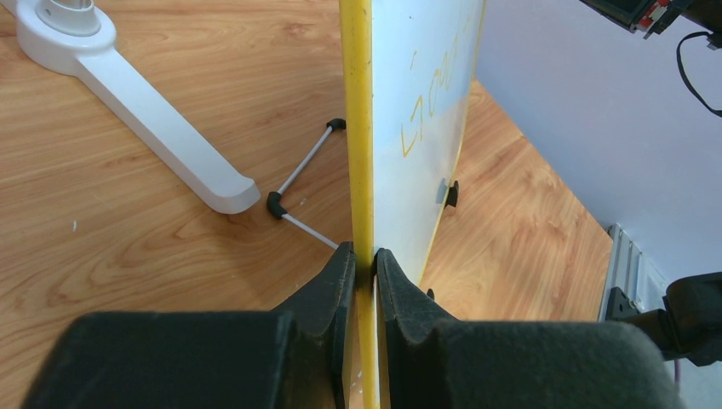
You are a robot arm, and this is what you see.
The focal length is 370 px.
At what distance from the camera does the surface at (x=485, y=76) appear (inches)? Digits only.
Answer:
29.8
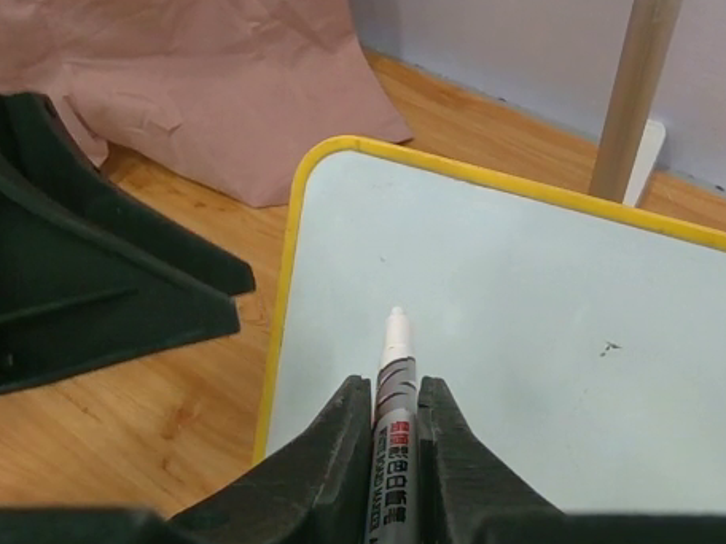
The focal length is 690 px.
At what distance from the camera does the surface at (x=642, y=473) appear (inches)? Digits only.
Answer:
9.6
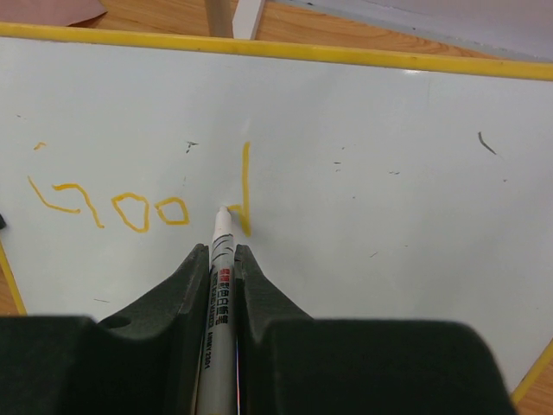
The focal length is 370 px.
At what distance from the camera does the surface at (x=345, y=188) appear (inches)? Digits only.
Answer:
7.3
